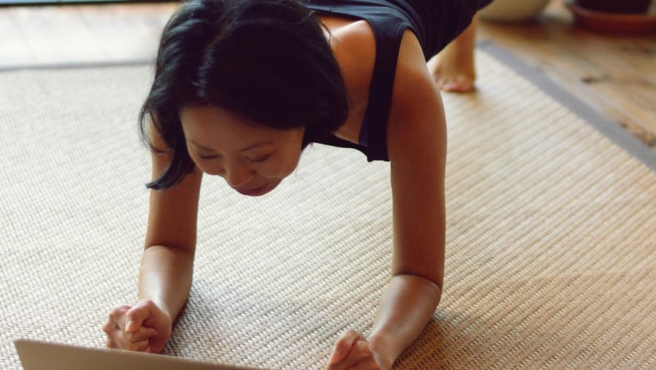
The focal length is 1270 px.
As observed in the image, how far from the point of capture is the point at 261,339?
1697 mm

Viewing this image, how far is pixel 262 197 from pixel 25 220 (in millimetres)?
385

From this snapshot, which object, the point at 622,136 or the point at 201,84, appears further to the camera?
the point at 622,136

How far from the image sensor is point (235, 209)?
6.95 ft

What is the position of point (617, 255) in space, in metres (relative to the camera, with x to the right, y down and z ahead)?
(0.45, 0.11, 1.96)

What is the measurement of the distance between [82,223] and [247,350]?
0.50 meters

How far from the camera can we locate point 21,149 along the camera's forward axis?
2338mm

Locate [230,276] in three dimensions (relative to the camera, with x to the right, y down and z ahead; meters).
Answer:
(-0.14, 0.13, 1.88)

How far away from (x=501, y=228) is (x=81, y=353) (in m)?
0.90

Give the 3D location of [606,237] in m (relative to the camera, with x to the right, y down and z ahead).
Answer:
(0.45, 0.08, 2.02)

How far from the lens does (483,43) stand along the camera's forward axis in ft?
9.98

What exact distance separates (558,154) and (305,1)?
86 cm

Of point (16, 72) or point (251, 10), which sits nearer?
point (251, 10)

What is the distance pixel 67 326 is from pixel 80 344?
0.47 feet

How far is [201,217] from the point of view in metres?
2.09

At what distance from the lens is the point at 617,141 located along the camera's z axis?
243cm

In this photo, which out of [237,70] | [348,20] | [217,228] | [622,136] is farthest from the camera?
[622,136]

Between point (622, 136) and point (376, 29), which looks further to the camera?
point (622, 136)

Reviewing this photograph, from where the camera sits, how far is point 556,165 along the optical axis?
2310 mm

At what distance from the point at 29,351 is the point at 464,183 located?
3.40 feet

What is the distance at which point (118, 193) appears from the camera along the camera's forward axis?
216cm

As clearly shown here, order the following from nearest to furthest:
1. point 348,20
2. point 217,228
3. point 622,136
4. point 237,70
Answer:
point 237,70 → point 348,20 → point 217,228 → point 622,136

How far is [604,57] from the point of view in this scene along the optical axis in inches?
117
